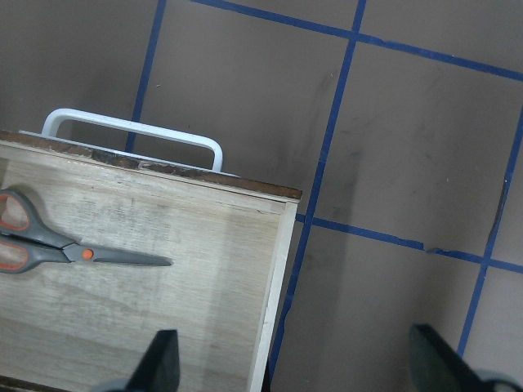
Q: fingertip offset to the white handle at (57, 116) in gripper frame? 20.6 cm to the left, 11.5 cm up and 20.6 cm forward
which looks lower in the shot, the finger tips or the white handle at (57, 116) the finger tips
